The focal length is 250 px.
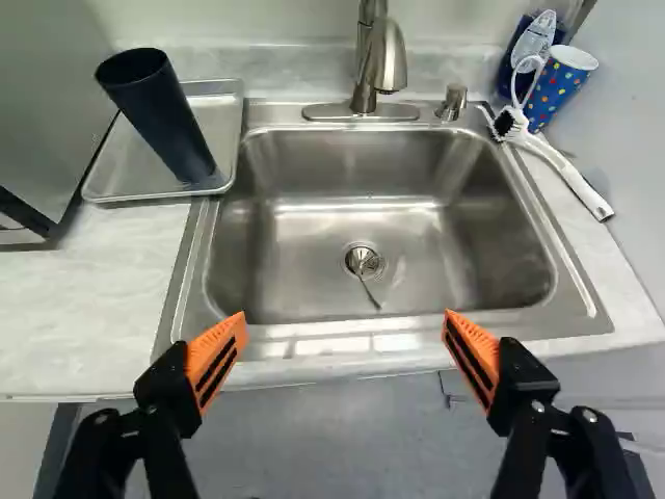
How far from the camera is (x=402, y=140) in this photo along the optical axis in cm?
55.7

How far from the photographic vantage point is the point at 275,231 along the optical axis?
62.6 cm

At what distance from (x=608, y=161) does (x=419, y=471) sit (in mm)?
1142

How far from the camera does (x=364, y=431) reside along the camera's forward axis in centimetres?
100.5

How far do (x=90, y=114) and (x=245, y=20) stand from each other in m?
0.330

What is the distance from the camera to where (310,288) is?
581 millimetres

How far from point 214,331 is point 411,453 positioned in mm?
1161

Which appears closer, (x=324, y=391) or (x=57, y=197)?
(x=57, y=197)

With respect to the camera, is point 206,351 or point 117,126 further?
point 117,126

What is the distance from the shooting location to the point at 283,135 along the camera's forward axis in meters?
0.528

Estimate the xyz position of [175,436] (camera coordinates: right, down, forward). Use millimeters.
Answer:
(-64, 68, 94)

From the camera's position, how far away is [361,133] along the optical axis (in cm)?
53.6

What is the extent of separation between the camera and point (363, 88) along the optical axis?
483mm

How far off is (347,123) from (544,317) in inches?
19.65

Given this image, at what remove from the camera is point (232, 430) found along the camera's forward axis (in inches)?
38.13

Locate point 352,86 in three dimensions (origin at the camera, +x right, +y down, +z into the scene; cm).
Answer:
(2.5, -39.7, 56.8)
